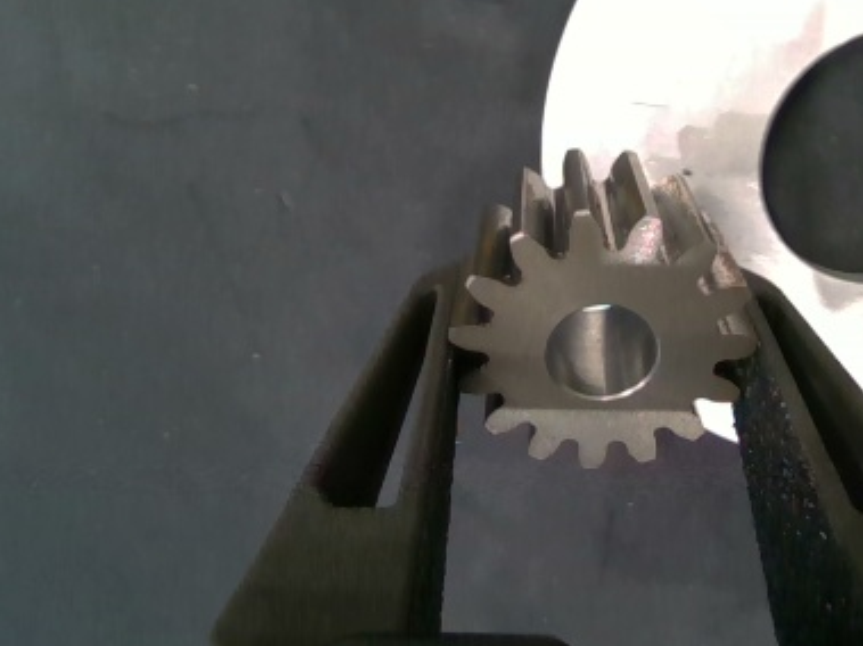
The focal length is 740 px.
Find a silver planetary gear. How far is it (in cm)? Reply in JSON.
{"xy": [611, 326], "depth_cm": 10.8}
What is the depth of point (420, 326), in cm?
10.5
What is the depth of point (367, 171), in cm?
16.1
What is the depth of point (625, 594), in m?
0.197
